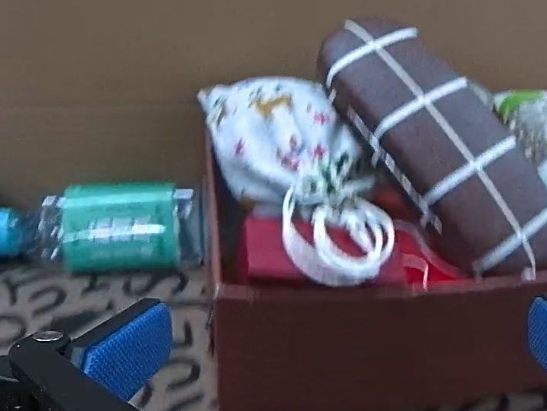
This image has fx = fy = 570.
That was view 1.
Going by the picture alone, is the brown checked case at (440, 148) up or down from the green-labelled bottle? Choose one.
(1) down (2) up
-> (2) up
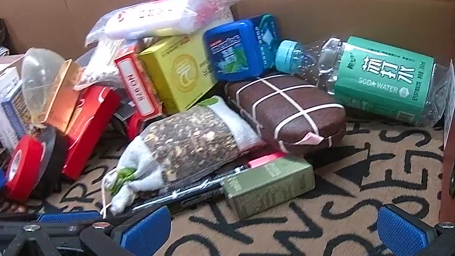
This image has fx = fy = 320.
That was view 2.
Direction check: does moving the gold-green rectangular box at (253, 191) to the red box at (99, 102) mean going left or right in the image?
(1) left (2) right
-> (1) left
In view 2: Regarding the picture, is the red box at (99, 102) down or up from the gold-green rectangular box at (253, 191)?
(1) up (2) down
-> (1) up
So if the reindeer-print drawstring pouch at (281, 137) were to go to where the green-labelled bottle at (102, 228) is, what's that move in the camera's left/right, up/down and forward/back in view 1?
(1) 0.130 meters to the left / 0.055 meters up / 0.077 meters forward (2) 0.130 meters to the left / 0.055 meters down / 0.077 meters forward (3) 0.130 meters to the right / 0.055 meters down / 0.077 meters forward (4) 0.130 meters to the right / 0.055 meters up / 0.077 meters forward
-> (2) 0.130 meters to the left / 0.055 meters down / 0.077 meters forward
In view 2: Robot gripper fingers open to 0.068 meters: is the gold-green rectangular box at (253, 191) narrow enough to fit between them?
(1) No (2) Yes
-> (2) Yes
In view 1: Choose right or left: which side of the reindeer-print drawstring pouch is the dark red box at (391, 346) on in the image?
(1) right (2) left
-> (1) right
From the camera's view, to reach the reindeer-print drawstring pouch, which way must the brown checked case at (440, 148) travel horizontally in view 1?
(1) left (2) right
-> (1) left
